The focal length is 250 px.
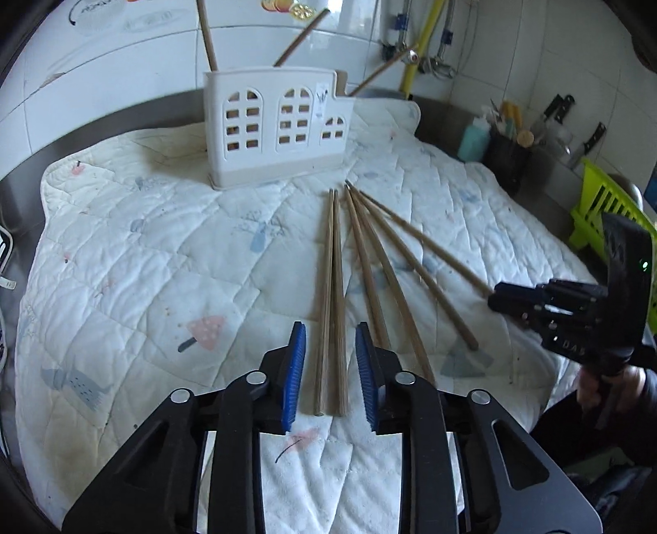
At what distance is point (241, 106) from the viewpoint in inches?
8.46

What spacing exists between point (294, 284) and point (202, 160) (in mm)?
278

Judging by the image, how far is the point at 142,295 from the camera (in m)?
0.157

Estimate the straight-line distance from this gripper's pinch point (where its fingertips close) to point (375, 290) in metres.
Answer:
0.071

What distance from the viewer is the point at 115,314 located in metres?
0.140

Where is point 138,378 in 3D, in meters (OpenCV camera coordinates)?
(-0.122, 0.072, 0.114)

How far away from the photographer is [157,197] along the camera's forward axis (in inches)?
9.82

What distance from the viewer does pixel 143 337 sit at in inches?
5.31

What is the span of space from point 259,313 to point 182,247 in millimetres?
102

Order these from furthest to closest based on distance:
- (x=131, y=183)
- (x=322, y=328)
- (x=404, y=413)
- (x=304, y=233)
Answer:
(x=131, y=183) > (x=304, y=233) > (x=322, y=328) > (x=404, y=413)

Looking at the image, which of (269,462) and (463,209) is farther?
(463,209)

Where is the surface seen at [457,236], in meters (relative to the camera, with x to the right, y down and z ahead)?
(0.145, -0.033, 0.265)

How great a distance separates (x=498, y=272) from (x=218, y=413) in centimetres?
27.7

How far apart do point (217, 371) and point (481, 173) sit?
526mm

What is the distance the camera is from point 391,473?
10.2 cm

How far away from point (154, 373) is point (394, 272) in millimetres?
194

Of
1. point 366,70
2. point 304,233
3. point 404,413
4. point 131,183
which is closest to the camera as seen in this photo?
point 404,413

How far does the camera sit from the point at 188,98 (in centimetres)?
27.5

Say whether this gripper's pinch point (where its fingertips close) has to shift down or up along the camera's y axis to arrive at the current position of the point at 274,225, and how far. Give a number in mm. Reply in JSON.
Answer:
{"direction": "up", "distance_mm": 73}

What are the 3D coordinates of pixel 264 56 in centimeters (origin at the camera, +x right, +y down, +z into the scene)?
(-11.1, -34.9, 30.5)

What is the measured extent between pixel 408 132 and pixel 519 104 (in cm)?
34.1

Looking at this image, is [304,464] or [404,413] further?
[304,464]

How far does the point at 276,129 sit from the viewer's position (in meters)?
0.255

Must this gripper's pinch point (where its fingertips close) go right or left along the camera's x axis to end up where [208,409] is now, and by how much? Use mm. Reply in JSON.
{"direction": "left", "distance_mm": 39}

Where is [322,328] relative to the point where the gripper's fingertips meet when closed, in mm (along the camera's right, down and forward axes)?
(-6, 6, 33)

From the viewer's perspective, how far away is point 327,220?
251mm

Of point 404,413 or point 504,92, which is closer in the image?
point 404,413
